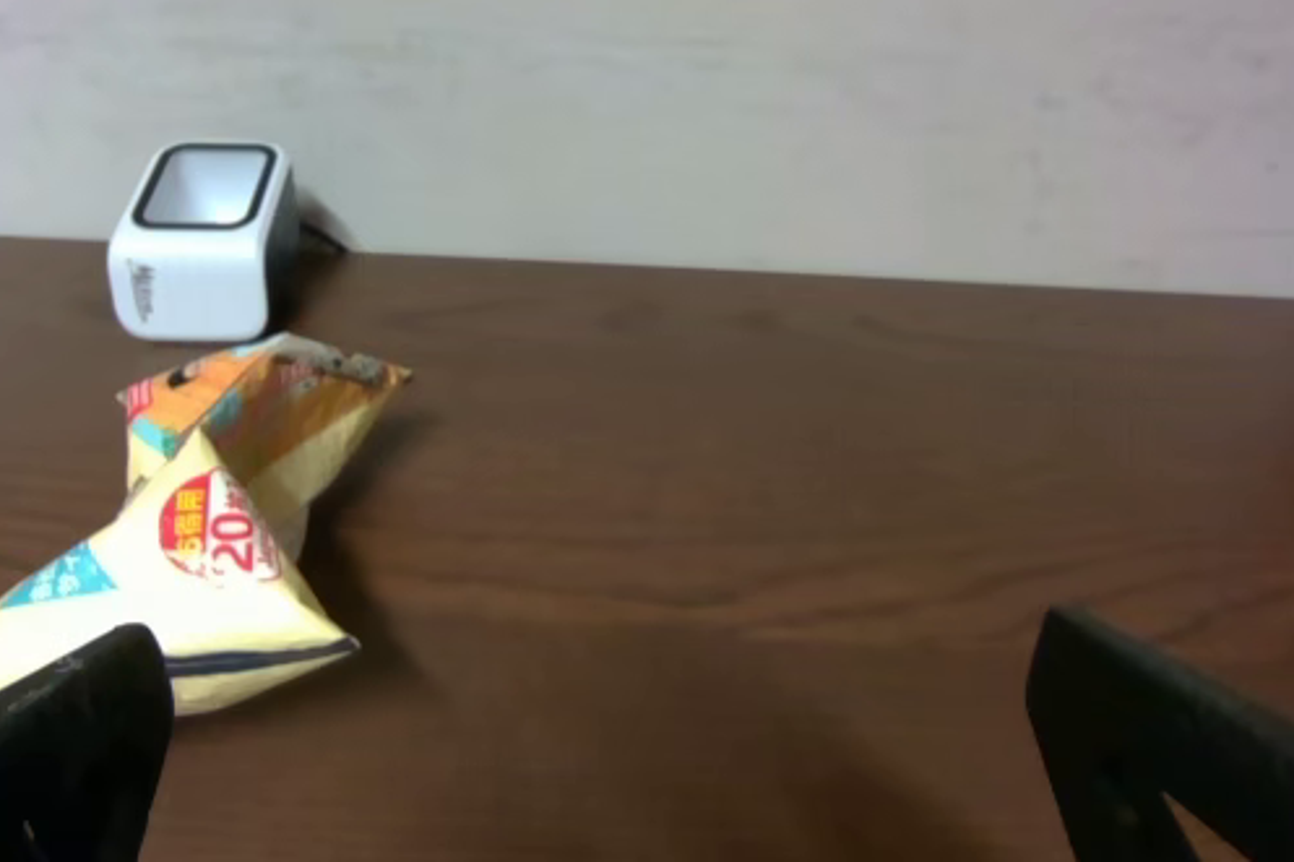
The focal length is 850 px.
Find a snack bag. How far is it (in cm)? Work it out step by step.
Pixel: (287, 397)
Opposite edges: (142, 382), (343, 460)
Size in pixels = √((343 - 142)² + (460 - 382)²) = 216 px
Real size ≈ 8.6 cm
Distance from the camera = focal length × real size / size in pixels = 850 × 8.6 / 216 = 33.8 cm
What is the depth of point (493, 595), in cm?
32.9
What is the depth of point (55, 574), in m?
0.230
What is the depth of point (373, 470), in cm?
39.3
